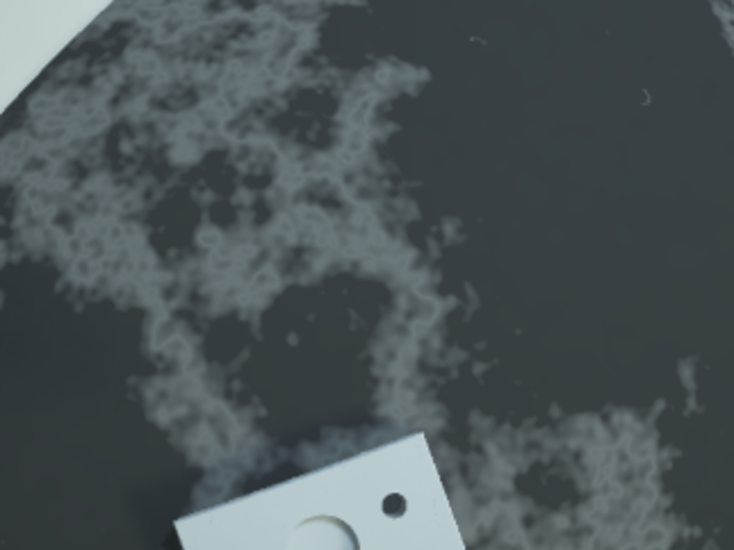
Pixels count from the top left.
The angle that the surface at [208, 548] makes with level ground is 0 degrees.
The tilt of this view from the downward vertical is 15 degrees.
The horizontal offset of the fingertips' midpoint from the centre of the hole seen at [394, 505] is 0.02 metres.
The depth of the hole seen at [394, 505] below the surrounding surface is 0.01 metres.
